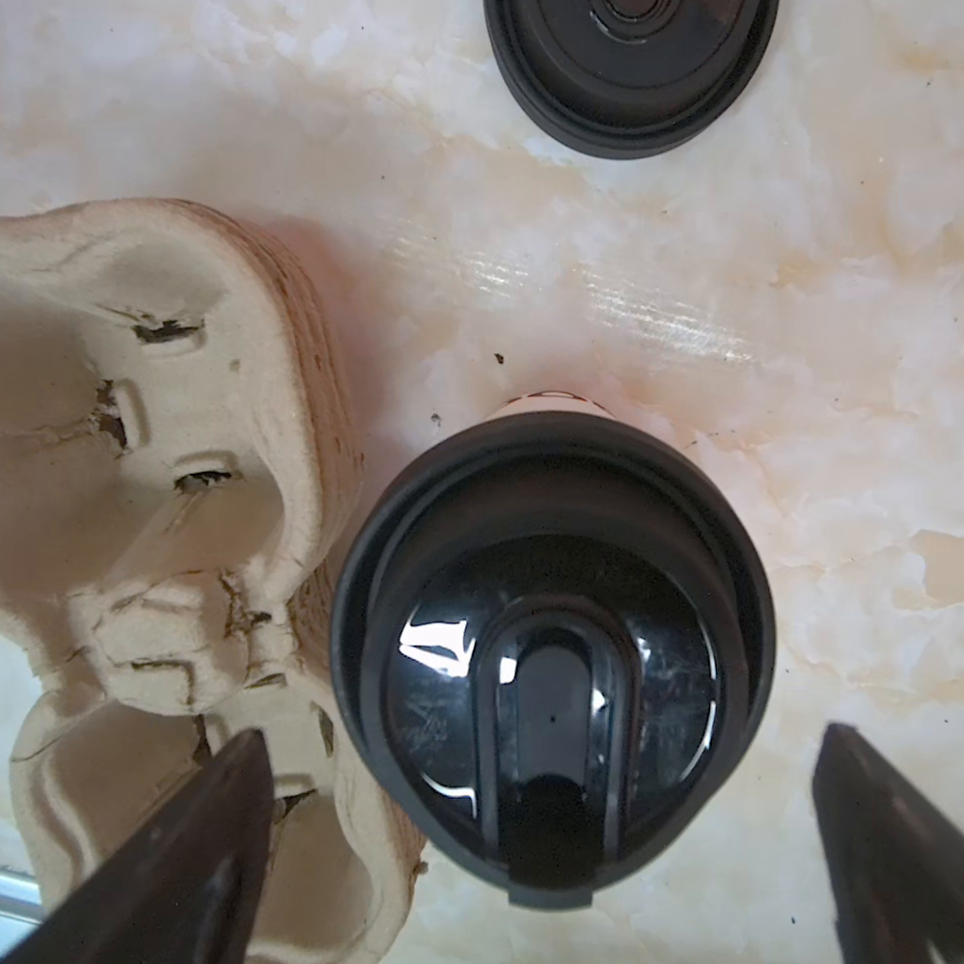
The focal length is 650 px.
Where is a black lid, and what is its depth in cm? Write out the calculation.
Location: (554, 626)
Endpoints: (407, 809), (696, 469)
Span in the image = sqrt((696 - 407)^2 + (809 - 469)^2) = 446 px
Actual span ≈ 7.9 cm
Distance from the camera = focal length * actual span / span in the image = 650 * 7.9 / 446 = 11.5 cm
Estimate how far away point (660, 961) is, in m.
0.272
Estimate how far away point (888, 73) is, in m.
0.213
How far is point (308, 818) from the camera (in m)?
0.220
